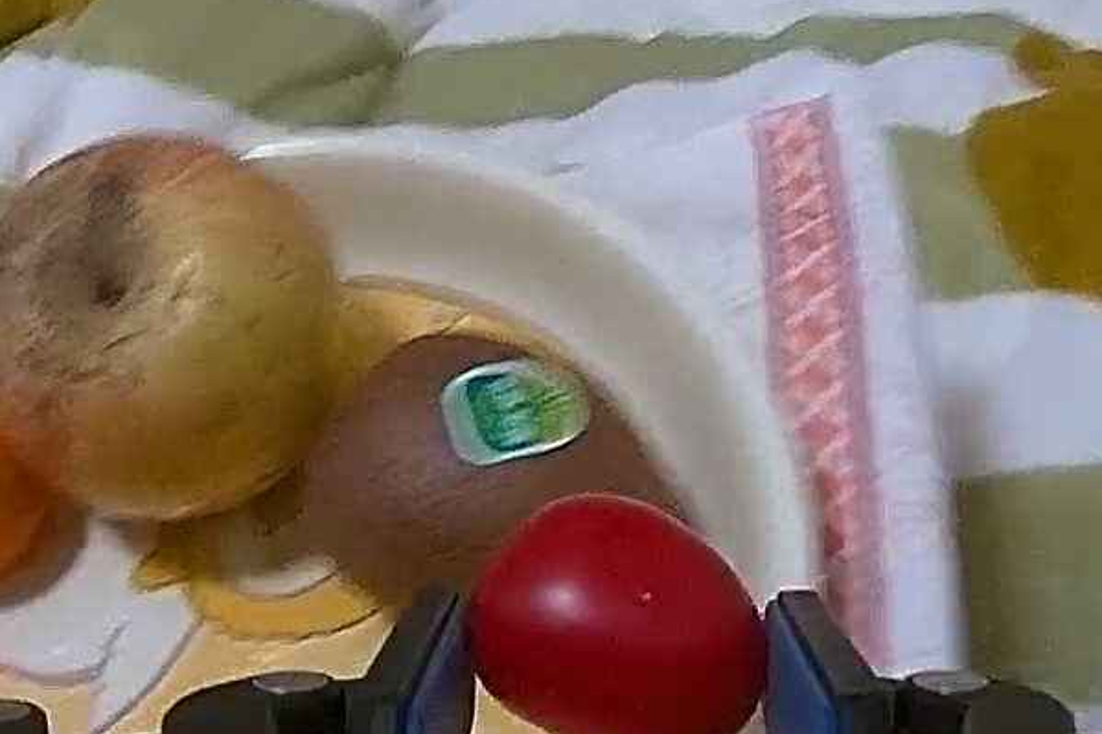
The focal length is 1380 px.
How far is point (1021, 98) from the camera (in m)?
0.510
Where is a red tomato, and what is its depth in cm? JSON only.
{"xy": [619, 652], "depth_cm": 13.4}
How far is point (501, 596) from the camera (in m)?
0.140
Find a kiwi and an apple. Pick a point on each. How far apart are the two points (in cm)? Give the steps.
Kiwi: at (490, 446), depth: about 22.2 cm
Apple: at (159, 354), depth: about 22.5 cm
Offset in the image plane: about 5.9 cm
Depth offset = 22.5 - 22.2 = 0.3 cm
Distance = sqrt(offset in the image plane^2 + depth offset^2) = sqrt(5.9^2 + 0.3^2) = 5.9 cm
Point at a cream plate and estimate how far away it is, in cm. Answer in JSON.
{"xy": [646, 308], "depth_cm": 25.9}
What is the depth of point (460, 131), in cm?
60.6
